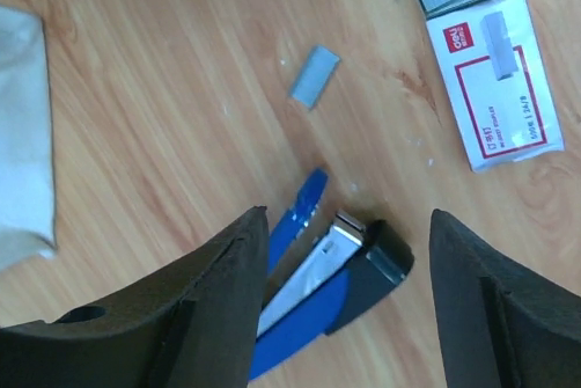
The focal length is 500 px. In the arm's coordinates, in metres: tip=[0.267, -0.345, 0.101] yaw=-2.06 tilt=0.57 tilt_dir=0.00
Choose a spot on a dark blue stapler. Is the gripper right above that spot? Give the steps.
Dark blue stapler: pixel (322, 279)
Where the gripper would land: (405, 127)
Offset right in the picture ≈ -0.033 m
Offset up in the picture ≈ -0.074 m
Picture right, in the arm's axes = (cos(yaw), sin(yaw)) = (cos(-2.06), sin(-2.06)) = (-0.470, -0.883)
Picture up, in the arm's axes = (-sin(yaw), cos(yaw)) = (0.883, -0.470)
Move = offset right · picture right + offset up · picture up = -0.033 · (-0.470, -0.883) + (-0.074) · (0.883, -0.470) = (-0.050, 0.064) m
New position = tip + move = (0.267, -0.345) + (-0.050, 0.064) = (0.217, -0.281) m
Length of the move = √((-0.050)² + 0.064²) = 0.081 m
Lined up (within 0.02 m)? 0.081 ≥ 0.02, so no
